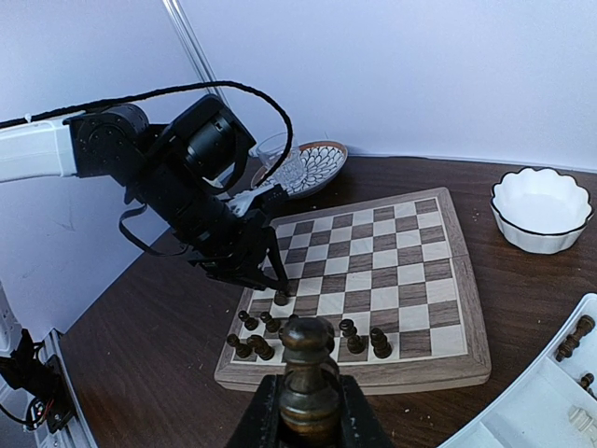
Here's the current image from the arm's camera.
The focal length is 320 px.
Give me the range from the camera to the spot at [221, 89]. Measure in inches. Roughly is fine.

32

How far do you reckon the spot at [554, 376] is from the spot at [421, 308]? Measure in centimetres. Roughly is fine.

15

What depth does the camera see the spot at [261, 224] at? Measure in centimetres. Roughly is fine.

33

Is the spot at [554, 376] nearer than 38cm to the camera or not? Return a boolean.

True

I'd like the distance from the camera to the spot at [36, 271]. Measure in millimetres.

533

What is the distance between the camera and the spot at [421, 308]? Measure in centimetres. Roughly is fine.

30

